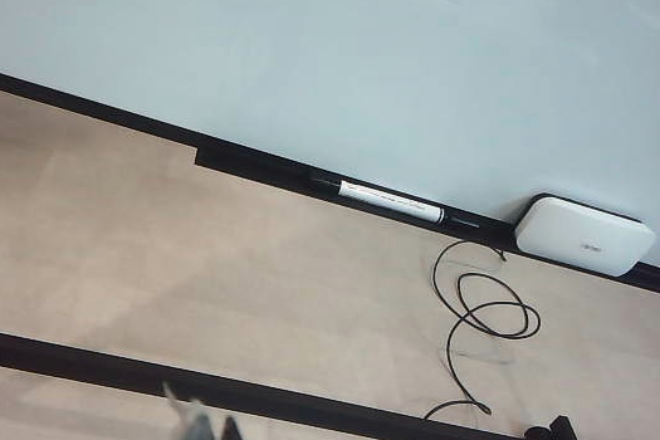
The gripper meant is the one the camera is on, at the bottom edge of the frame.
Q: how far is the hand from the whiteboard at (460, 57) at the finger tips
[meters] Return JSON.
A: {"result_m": 0.447}
